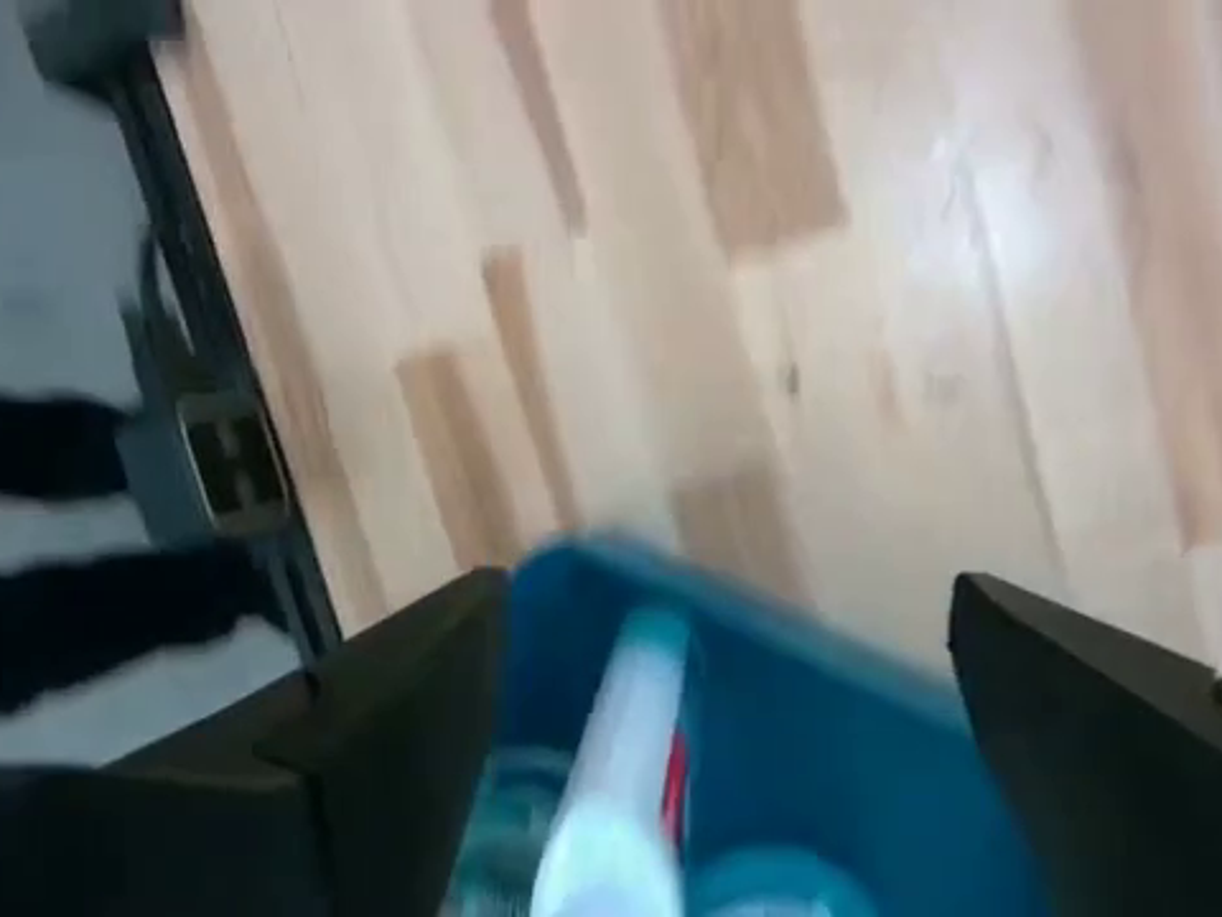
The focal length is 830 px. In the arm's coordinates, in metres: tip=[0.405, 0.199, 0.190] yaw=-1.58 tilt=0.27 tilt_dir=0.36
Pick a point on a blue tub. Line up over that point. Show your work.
Blue tub: pixel (838, 765)
Going straight down, the gripper lands at: (738, 455)
Gap right in the picture ~ 0.041 m
Gap up in the picture ~ -0.122 m
Picture right, in the arm's axes = (cos(yaw), sin(yaw)) = (cos(-1.58), sin(-1.58)) = (-0.009, -1.000)
Picture up, in the arm's axes = (-sin(yaw), cos(yaw)) = (1.000, -0.009)
Move = gap right * picture right + gap up * picture up = 0.041 * (-0.009, -1.000) + (-0.122) * (1.000, -0.009) = (-0.122, -0.040) m
New position = tip + move = (0.405, 0.199) + (-0.122, -0.040) = (0.283, 0.159) m
Distance to move = sqrt((-0.122)**2 + (-0.040)**2) = 0.128 m
Lined up to begin with (within 0.02 m)? 0.128 >= 0.02, so no
